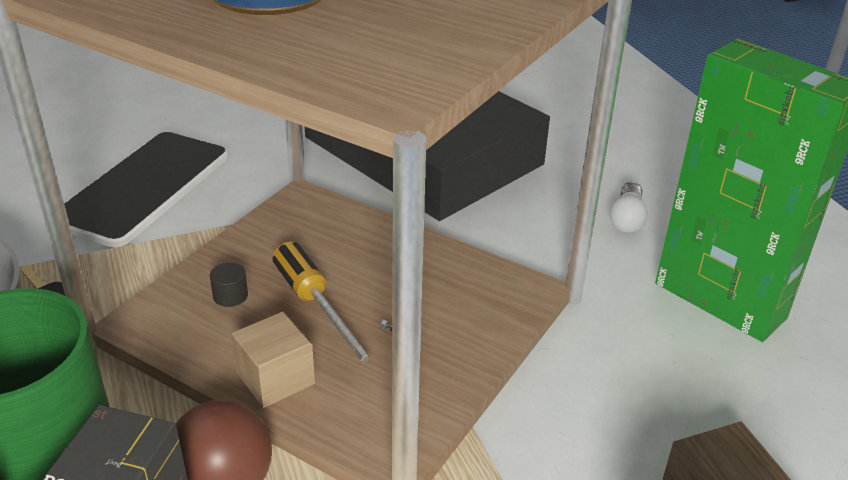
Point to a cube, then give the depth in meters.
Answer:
(273, 359), 0.524 meters

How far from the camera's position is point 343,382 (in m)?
0.56

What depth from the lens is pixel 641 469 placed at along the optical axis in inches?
20.81

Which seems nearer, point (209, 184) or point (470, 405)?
point (470, 405)

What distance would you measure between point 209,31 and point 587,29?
67.3cm

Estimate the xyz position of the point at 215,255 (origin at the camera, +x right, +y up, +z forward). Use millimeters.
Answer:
(-151, -11, 656)

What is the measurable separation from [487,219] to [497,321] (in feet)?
0.45

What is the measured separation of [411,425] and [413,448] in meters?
0.02

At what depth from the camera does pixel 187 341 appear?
1.919 ft

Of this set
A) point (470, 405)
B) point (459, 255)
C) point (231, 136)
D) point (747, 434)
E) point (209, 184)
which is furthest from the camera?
point (231, 136)

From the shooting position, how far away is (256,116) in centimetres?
84.6

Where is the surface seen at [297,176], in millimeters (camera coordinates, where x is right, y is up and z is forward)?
(-102, 51, 733)

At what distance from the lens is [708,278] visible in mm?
626

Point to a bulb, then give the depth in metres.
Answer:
[629, 209], 0.695 metres

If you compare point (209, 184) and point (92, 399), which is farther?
point (209, 184)

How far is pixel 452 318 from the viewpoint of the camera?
1.996 ft

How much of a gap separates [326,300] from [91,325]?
0.15 metres

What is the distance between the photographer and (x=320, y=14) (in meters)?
0.44

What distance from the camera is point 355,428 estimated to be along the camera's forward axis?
530 millimetres
